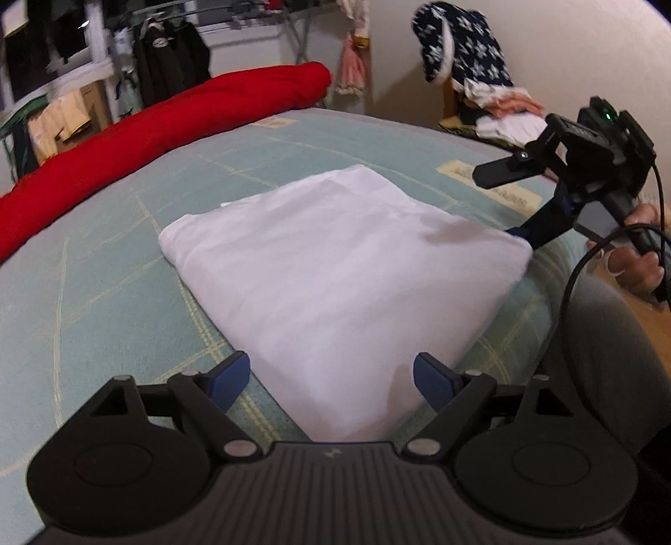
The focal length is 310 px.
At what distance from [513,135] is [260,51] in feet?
7.163

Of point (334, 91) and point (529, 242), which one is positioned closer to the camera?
point (529, 242)

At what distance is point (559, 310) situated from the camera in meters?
0.244

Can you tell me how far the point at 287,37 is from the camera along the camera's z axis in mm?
1943

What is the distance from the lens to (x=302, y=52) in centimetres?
191.9

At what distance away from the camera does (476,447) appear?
0.057m

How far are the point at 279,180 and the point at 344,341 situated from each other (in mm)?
333

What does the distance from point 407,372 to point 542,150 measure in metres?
0.174

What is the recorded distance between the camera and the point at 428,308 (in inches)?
8.44

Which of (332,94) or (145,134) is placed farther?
(332,94)

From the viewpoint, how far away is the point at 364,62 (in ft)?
5.350

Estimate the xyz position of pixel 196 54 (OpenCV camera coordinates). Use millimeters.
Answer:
(-865, -1452, 1466)

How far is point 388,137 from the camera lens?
1.933 ft

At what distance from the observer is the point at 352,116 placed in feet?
2.578

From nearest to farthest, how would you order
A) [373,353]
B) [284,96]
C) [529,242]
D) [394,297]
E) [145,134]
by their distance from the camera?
[373,353] → [394,297] → [529,242] → [145,134] → [284,96]

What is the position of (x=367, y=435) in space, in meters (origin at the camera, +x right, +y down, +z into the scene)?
(0.019, 0.082, 0.153)

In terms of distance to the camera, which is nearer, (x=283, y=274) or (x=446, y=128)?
(x=283, y=274)

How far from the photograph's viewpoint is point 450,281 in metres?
0.233

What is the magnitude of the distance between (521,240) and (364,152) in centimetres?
34.5

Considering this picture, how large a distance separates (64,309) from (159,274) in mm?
148

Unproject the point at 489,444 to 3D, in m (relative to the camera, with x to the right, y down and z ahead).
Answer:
(0.035, 0.037, 0.057)

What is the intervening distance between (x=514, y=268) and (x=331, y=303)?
0.161 meters

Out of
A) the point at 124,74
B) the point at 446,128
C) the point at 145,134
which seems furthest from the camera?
the point at 124,74
